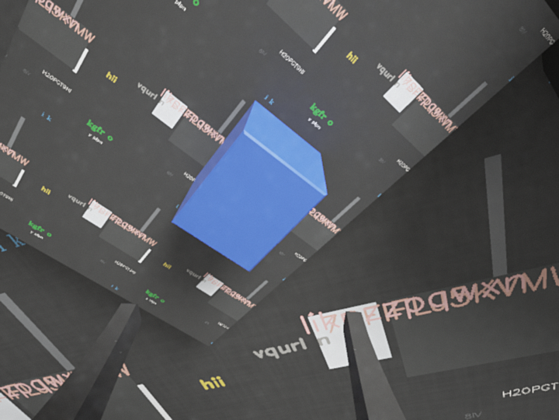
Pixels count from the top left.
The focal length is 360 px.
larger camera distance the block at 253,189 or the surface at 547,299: The surface at 547,299.
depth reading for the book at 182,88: 4.8 inches.
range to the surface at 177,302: 6.7 inches.
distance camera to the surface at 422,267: 7.4 inches.
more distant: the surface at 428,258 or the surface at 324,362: The surface at 324,362.
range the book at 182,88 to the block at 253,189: 1.8 inches.
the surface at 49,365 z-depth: 9.3 inches.
